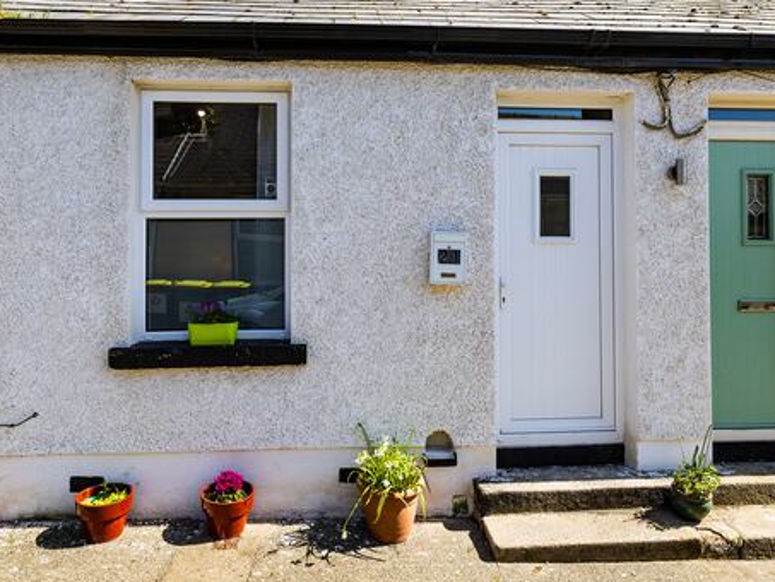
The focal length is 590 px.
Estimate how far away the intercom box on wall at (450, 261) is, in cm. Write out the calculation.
Opposite edges: (448, 231), (448, 286)
Real size ≈ 37.6 cm
Size in pixels = 286 − 231 = 55 px
Distance = focal length × real size / size in pixels = 590 × 37.6 / 55 = 403.3 cm
